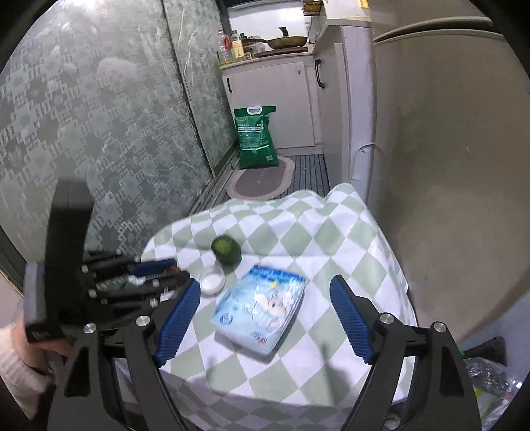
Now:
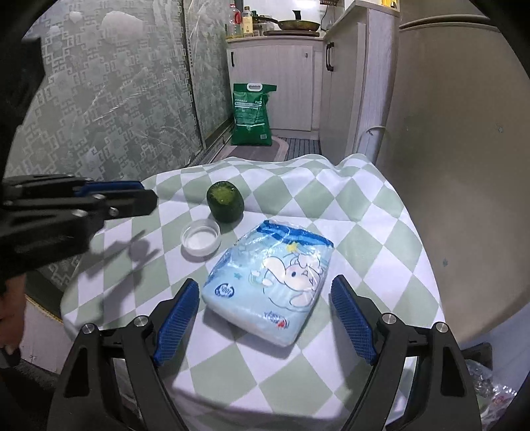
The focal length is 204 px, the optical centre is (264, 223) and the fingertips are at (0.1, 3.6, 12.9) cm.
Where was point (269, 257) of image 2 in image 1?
[257, 293]
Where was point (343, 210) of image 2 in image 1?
[320, 246]
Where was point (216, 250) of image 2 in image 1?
[222, 289]
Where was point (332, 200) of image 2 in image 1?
[311, 240]
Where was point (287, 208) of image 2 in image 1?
[275, 250]
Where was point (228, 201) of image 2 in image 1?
[227, 251]
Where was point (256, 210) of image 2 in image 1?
[251, 253]
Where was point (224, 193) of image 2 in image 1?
[223, 246]
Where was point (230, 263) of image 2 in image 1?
[230, 299]
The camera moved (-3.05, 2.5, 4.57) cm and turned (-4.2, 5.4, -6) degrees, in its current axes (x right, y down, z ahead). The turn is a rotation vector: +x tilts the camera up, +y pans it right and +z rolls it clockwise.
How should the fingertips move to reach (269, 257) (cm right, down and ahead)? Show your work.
In image 1: (257, 293)
Lens distortion: small
Without the rotation = (257, 293) rotated by (4.2, -5.4, 6) degrees = (232, 275)
Shift in x = 232 - 269 = -37 px
Pixels from centre = 232 - 264 = -32 px
Depth = (focal length * move right - pixels from centre * move ahead) / shift = (204 * (-3.05) - (-32) * 4.57) / (-37) = (-622.2 - (-146.24)) / (-37) = -475.96 / (-37) = 12.9 cm
Right of the camera = (x - centre x) * depth / focal length = (269 - 264) * 12.9 / 204 = 0.3 cm
Down from the camera = (y - centre y) * depth / focal length = (257 - 223) * 12.9 / 204 = 2.1 cm
From the fingertips = (right, down, depth) - fingertips = (0.3, 2.1, 12.9) - (0.1, 3.6, 12.9) = (0.2, -1.5, 0.0) cm
Between the fingers? maybe
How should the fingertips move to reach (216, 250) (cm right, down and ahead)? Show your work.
In image 1: (222, 289)
Lens distortion: too large to triangulate
Depth ≈ 14.7 cm
Right of the camera = (x - centre x) * depth / focal length = (216 - 264) * 14.7 / 204 = -3.5 cm
Down from the camera = (y - centre y) * depth / focal length = (250 - 223) * 14.7 / 204 = 1.9 cm
From the fingertips = (right, down, depth) - fingertips = (-3.5, 1.9, 14.7) - (0.1, 3.6, 12.9) = (-3.6, -1.7, 1.8) cm
Between the fingers? no
